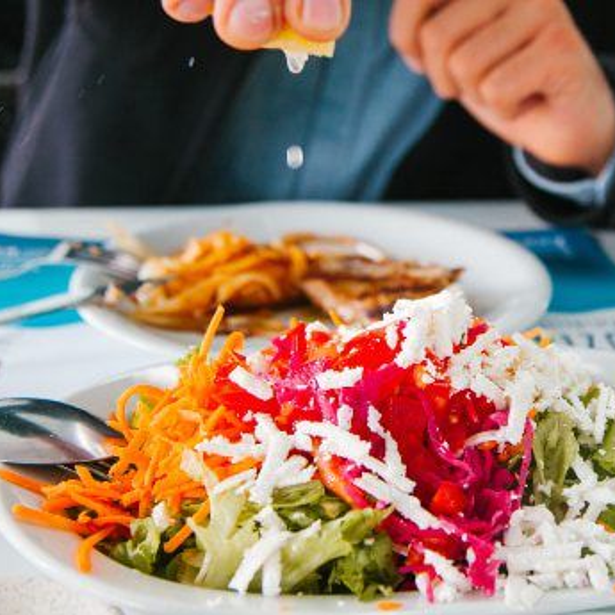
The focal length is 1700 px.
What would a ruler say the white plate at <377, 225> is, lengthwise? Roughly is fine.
Based on the photo, the length of the white plate at <377, 225> is estimated at 26 centimetres.

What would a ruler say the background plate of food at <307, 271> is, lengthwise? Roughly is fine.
The longest visible dimension of the background plate of food at <307, 271> is 25 centimetres.

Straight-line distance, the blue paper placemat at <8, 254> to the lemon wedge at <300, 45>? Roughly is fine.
In the real scene, the blue paper placemat at <8, 254> and the lemon wedge at <300, 45> are separated by 34 centimetres, point to point.

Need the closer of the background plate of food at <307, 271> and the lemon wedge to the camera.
Of the background plate of food at <307, 271> and the lemon wedge, the lower depth value goes to the lemon wedge.

